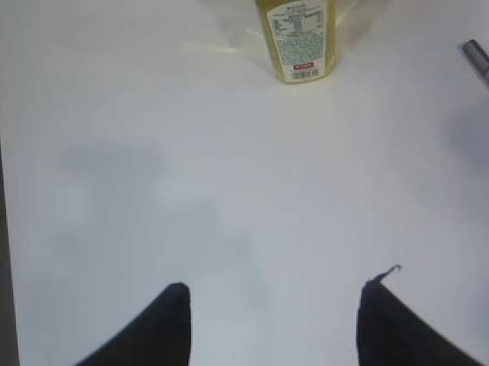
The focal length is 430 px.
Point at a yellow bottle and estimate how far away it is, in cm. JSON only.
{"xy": [297, 26], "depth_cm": 33.1}
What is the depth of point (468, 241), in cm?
37.7
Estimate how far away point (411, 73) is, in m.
0.41
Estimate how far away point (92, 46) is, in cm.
46.9
